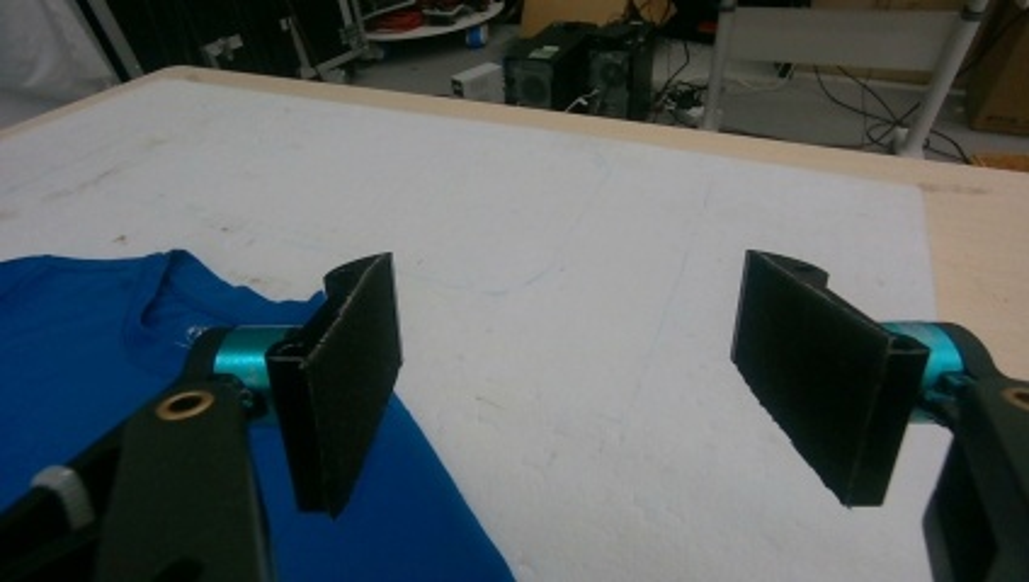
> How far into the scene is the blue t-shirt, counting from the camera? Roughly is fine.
It's roughly 281 mm from the lens.
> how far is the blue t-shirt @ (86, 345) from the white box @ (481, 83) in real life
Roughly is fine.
About 1880 mm apart.
